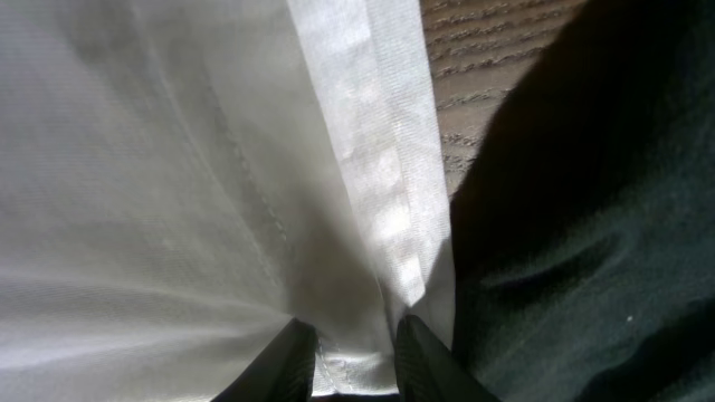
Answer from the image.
Could you tell me the side and height adjustment to line the gripper up with the white cloth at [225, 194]? Roughly is fine. Write numbers in words.
left three centimetres / up four centimetres
